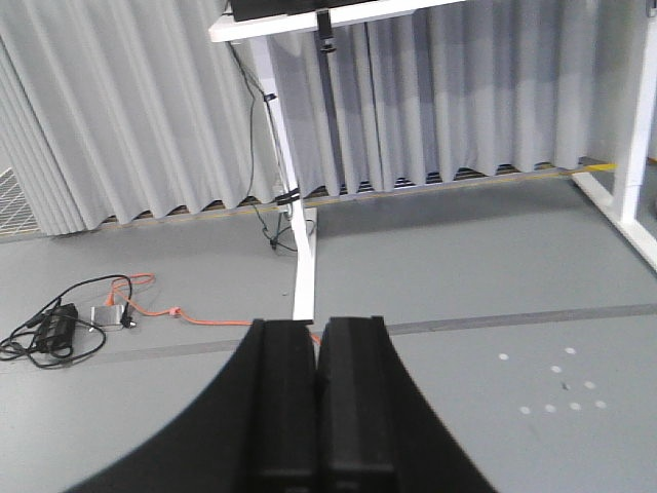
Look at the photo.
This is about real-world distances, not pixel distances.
The segment joining point column 129, row 194 and point column 491, row 216 has a length of 1.49 m.
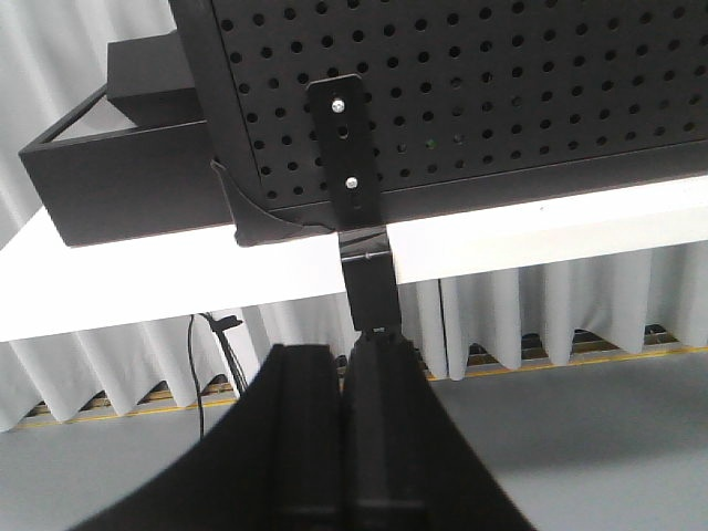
The segment joining point column 700, row 73 and point column 45, row 455 has a length of 1.55 m.
